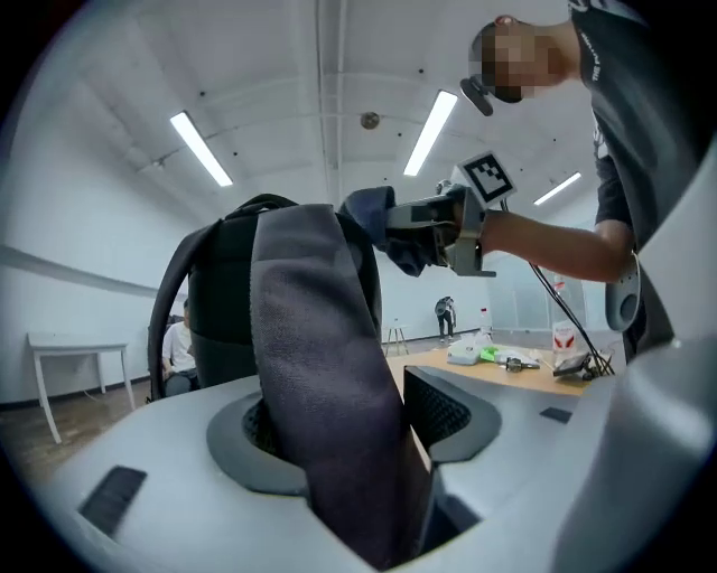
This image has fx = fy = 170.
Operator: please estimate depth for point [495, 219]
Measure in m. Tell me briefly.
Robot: The distance from the camera to point [495, 219] is 0.183 m.
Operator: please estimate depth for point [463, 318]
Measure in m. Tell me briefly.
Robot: The distance from the camera to point [463, 318] is 4.909 m.
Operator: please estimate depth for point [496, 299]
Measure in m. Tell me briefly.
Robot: The distance from the camera to point [496, 299] is 4.672 m.
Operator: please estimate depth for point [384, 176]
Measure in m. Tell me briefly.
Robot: The distance from the camera to point [384, 176] is 3.011 m.
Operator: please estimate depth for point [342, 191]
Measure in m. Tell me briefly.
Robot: The distance from the camera to point [342, 191] is 3.212 m.
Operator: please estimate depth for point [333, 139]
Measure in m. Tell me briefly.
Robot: The distance from the camera to point [333, 139] is 2.034 m.
